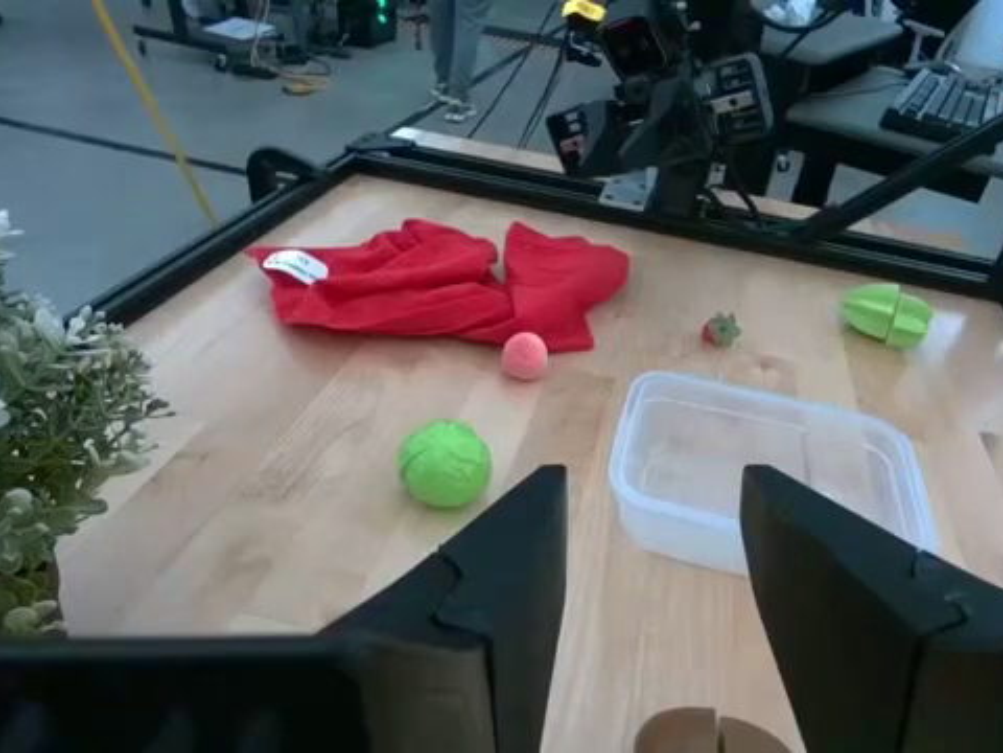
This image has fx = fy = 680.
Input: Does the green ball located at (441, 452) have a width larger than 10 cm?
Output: no
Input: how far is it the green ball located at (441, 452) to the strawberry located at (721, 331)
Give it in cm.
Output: 28.3 cm
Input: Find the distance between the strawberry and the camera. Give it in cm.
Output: 56.6 cm
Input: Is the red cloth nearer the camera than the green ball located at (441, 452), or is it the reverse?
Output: the green ball
